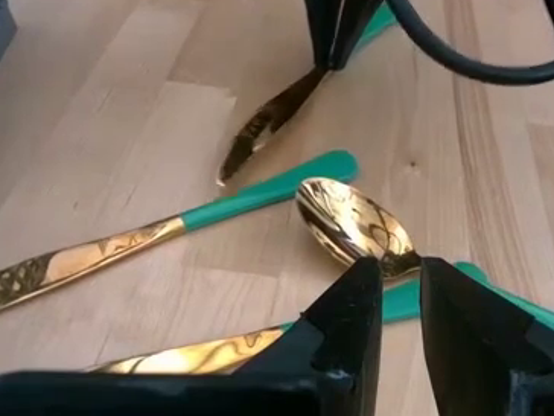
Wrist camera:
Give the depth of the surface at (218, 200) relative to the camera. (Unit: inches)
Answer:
Roughly 10.3 in.
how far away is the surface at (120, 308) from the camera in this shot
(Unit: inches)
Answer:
It's roughly 8.9 in from the lens.
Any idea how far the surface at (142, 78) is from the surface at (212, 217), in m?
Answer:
Around 0.126 m, point to point.
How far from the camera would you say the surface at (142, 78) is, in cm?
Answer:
Estimated at 32.7 cm.
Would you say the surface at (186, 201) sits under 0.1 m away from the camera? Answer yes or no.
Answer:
no
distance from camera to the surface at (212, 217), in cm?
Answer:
25.5 cm.
